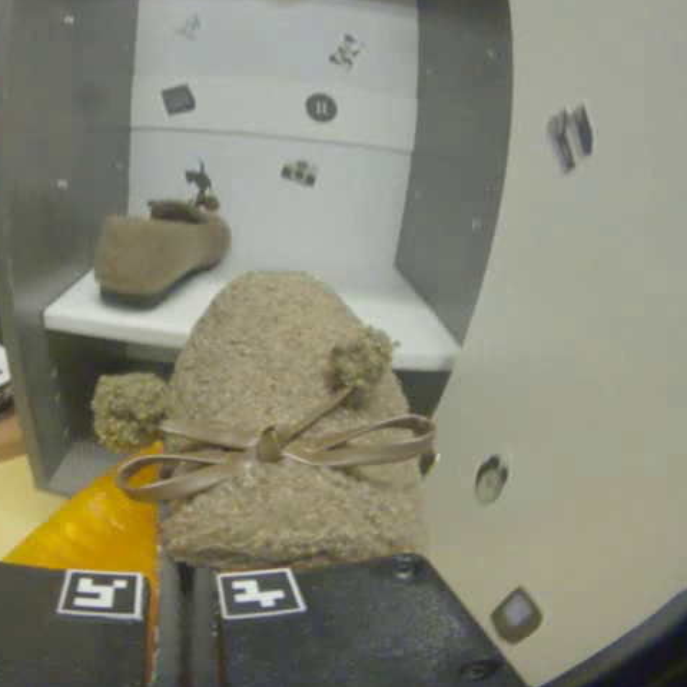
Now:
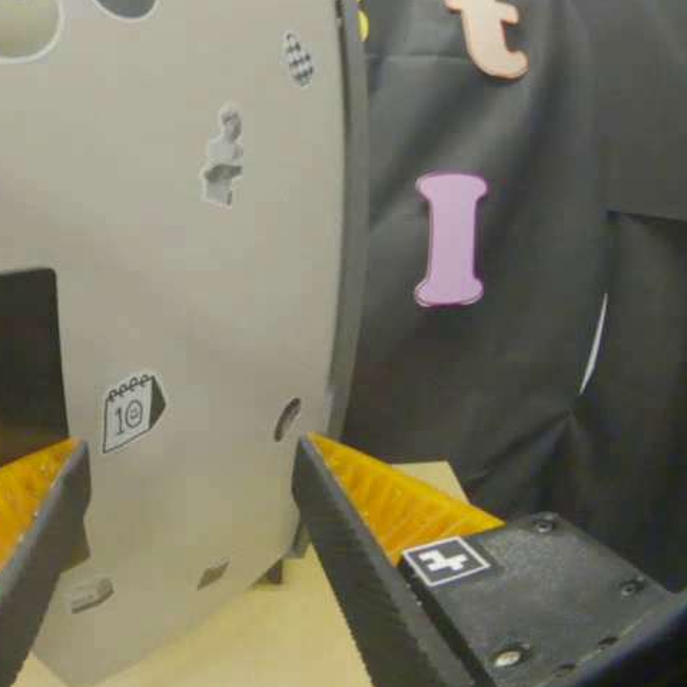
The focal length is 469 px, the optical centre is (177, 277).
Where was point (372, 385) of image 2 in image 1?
hidden
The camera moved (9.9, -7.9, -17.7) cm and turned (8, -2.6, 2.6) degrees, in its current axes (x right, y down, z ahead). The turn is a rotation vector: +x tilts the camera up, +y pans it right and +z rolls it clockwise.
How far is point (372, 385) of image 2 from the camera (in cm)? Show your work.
In image 1: hidden, so can't triangulate
Depth by eye ≈ 95.2 cm
